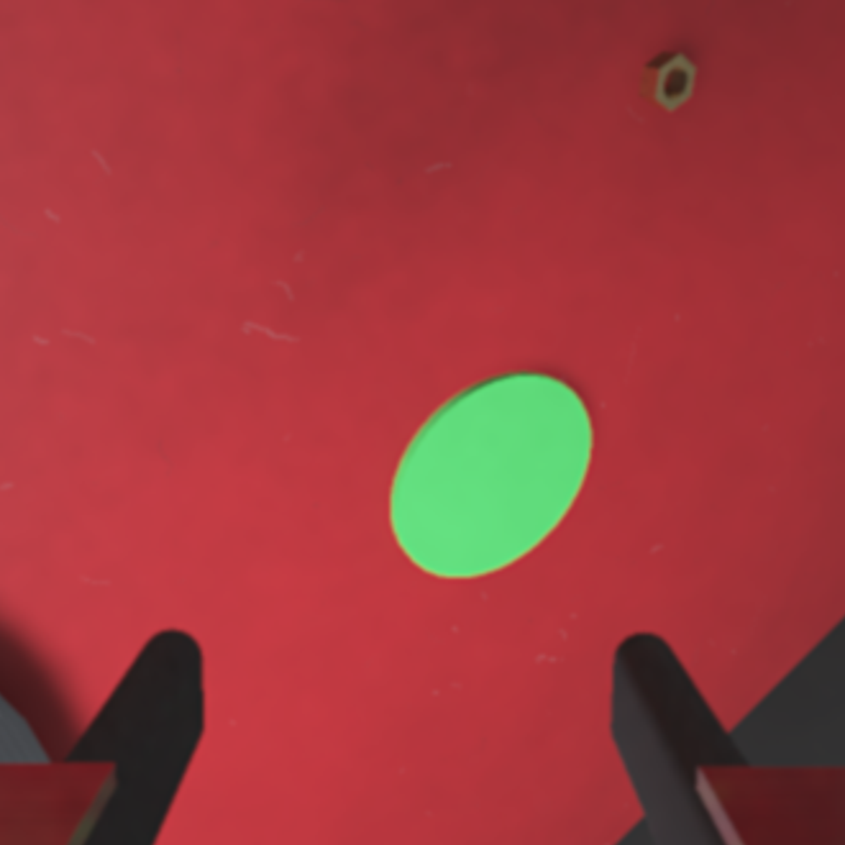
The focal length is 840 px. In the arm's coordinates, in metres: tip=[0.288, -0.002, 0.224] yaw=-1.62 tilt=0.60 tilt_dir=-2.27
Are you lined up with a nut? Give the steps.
Nut: pixel (677, 80)
Spot straight below the gripper: (196, 372)
Offset right in the image ≈ 0.176 m
Offset up in the image ≈ 0.074 m
Image right, in the arm's axes = (cos(yaw), sin(yaw)) = (cos(-1.62), sin(-1.62)) = (-0.049, -0.999)
Image up, in the arm's axes = (-sin(yaw), cos(yaw)) = (0.999, -0.049)
Move = offset right · image right + offset up · image up = 0.176 · (-0.049, -0.999) + 0.074 · (0.999, -0.049) = (0.065, -0.179) m
New position = tip + move = (0.288, -0.002) + (0.065, -0.179) = (0.353, -0.181) m
Length of the move = √(0.065² + (-0.179)²) = 0.190 m
Lined up (within 0.02 m)? 0.190 ≥ 0.02, so no
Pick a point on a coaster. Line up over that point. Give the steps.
Coaster: pixel (490, 474)
Spot straight below the gripper: (196, 372)
Offset right in the image ≈ 0.108 m
Offset up in the image ≈ -0.069 m
Image right, in the arm's axes = (cos(yaw), sin(yaw)) = (cos(-1.62), sin(-1.62)) = (-0.049, -0.999)
Image up, in the arm's axes = (-sin(yaw), cos(yaw)) = (0.999, -0.049)
Move = offset right · image right + offset up · image up = 0.108 · (-0.049, -0.999) + (-0.069) · (0.999, -0.049) = (-0.074, -0.105) m
New position = tip + move = (0.288, -0.002) + (-0.074, -0.105) = (0.214, -0.107) m
Length of the move = √((-0.074)² + (-0.105)²) = 0.128 m
Already lined up (within 0.02 m)? 0.128 ≥ 0.02, so no
